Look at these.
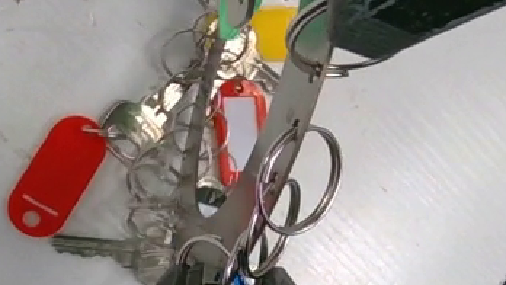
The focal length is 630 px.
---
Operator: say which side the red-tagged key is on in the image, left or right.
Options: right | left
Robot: left
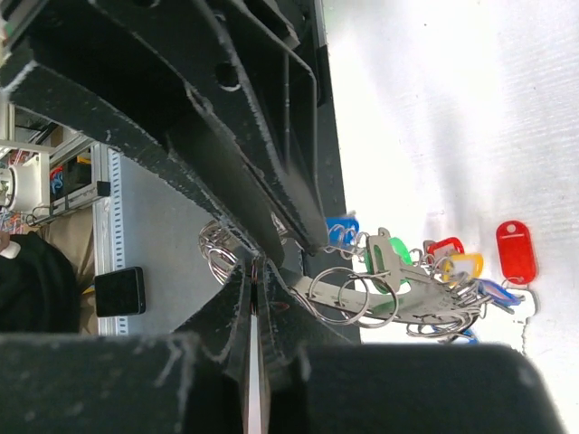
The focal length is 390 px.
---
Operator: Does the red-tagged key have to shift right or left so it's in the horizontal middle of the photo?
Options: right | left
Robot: left
